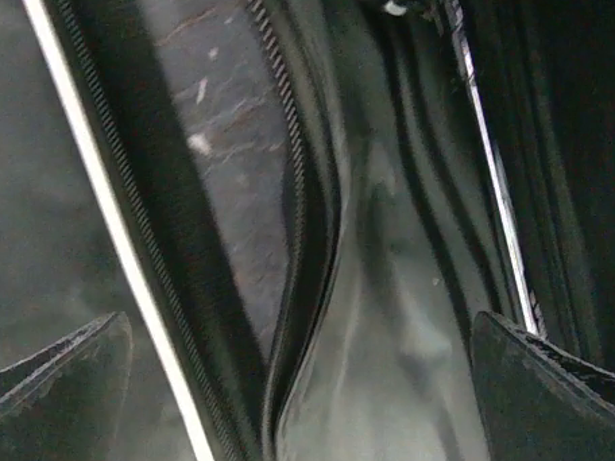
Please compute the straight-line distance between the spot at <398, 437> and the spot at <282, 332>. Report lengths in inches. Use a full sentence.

The spot at <282, 332> lies at a distance from the spot at <398, 437> of about 3 inches.

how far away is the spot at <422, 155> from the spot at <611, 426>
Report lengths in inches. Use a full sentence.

The estimated distance from the spot at <422, 155> to the spot at <611, 426> is 6 inches.

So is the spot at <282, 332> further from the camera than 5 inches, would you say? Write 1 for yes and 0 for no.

1

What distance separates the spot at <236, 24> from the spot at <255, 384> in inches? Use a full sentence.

The distance from the spot at <236, 24> to the spot at <255, 384> is 5 inches.

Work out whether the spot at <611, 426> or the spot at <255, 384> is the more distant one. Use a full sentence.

Between the spot at <611, 426> and the spot at <255, 384>, the more distant from the lens is the spot at <255, 384>.

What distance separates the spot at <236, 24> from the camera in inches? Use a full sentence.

Seen from the camera, the spot at <236, 24> lies at a depth of 8 inches.

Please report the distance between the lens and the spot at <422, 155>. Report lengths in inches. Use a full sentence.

The distance between the camera and the spot at <422, 155> comes out to 9 inches.

